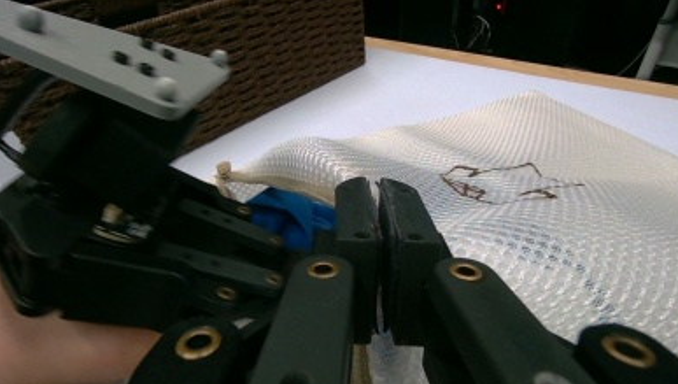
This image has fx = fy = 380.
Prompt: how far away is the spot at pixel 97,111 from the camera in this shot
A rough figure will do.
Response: 11 centimeters

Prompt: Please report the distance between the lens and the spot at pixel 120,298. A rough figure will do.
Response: 12 centimeters

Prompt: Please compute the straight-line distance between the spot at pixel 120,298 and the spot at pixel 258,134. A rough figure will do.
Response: 29 centimeters

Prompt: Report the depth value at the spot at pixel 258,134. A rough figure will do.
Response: 39 centimeters

